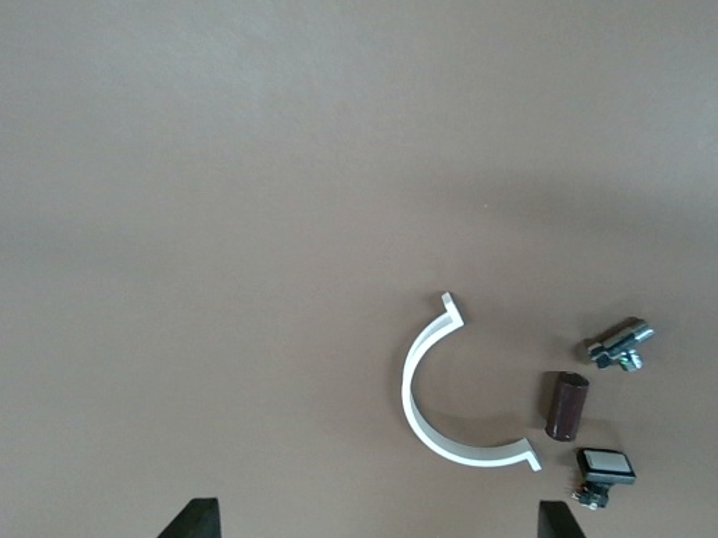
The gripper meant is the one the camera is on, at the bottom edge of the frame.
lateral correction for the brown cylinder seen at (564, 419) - Right.
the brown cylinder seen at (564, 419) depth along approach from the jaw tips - 339 mm.
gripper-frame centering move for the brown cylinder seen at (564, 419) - Right by 153 mm, down by 54 mm.
